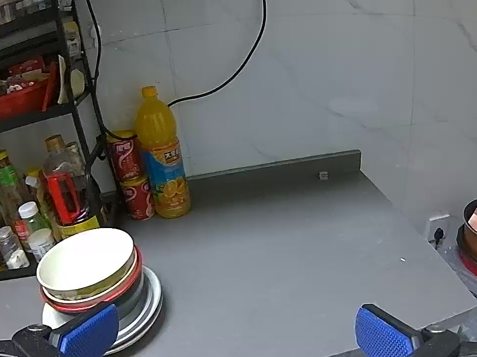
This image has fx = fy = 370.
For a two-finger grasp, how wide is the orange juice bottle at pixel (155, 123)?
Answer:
Approximately 7.4 centimeters.
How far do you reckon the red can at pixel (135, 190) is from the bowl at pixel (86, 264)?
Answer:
Approximately 27.9 centimeters.
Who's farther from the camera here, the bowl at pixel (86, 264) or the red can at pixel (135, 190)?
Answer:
The red can.
